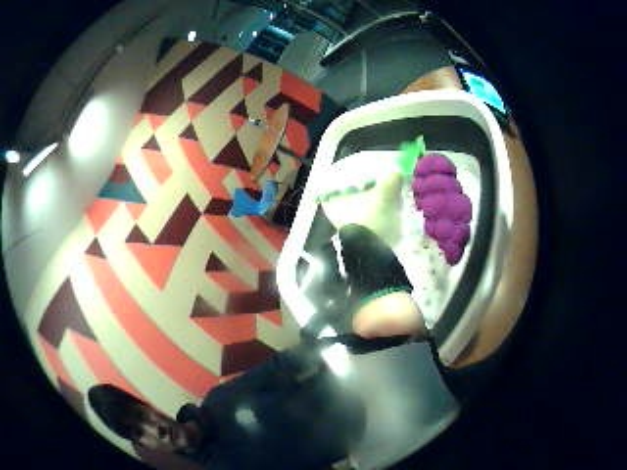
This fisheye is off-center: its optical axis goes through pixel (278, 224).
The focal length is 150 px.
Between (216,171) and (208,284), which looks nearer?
(208,284)

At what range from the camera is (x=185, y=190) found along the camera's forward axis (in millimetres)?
1898

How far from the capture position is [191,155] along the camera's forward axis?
1949mm

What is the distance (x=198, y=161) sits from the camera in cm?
201.0

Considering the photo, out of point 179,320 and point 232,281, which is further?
point 232,281

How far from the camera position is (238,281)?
59.04 inches

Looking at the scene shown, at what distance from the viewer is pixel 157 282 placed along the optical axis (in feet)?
3.363

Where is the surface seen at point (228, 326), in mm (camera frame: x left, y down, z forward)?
(413, 840, 1070)

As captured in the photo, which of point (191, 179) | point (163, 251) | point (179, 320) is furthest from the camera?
point (191, 179)

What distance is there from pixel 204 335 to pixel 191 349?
15.6cm

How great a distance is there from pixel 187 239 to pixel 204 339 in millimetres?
1065

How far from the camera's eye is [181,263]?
4.280 ft

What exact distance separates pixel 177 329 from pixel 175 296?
0.292 meters

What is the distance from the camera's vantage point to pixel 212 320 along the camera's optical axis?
3.425ft

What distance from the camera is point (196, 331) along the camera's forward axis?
2.944 ft

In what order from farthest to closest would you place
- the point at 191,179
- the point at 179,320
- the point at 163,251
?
the point at 191,179, the point at 163,251, the point at 179,320

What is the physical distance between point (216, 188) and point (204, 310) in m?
1.675

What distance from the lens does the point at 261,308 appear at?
137.3 centimetres

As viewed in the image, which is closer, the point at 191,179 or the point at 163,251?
the point at 163,251

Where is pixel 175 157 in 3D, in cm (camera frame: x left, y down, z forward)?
(150.4, -98.7, 183.5)

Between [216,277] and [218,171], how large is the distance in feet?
5.154

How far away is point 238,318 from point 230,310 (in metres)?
0.098

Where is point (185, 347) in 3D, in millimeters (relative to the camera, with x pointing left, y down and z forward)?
(645, 855, 750)
